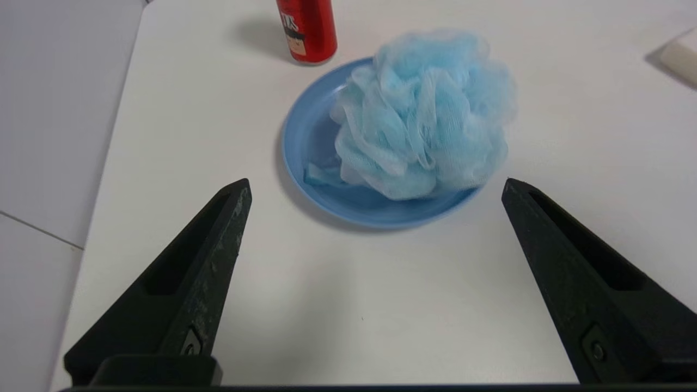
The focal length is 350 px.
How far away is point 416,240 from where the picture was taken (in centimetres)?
29.4

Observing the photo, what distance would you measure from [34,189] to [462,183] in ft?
1.168

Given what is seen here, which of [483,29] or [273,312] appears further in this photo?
[483,29]

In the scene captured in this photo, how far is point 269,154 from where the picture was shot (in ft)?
1.176

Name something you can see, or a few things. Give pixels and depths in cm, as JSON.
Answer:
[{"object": "blue plate", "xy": [304, 141], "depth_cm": 34.9}, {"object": "fluffy light-blue bath pouf", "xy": [423, 111], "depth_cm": 22.6}, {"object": "red can", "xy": [305, 28], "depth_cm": 37.3}]

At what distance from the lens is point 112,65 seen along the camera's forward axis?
17.20 inches

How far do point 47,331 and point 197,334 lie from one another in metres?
0.313

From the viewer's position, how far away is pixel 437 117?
224mm

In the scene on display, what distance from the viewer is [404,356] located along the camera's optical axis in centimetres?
25.1

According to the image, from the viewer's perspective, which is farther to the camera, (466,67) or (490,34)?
(490,34)

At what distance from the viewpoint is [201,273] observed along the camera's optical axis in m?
0.082

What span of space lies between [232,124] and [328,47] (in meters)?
0.140

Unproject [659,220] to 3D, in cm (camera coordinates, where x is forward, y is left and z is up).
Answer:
(27.7, -24.9, -1.7)

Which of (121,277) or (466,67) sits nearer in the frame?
(466,67)

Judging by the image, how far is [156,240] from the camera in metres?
0.324

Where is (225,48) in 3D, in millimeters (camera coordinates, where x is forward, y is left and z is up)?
(457, 161, 197)

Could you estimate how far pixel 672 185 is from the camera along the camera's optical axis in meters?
0.289

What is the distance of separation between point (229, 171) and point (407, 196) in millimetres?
189
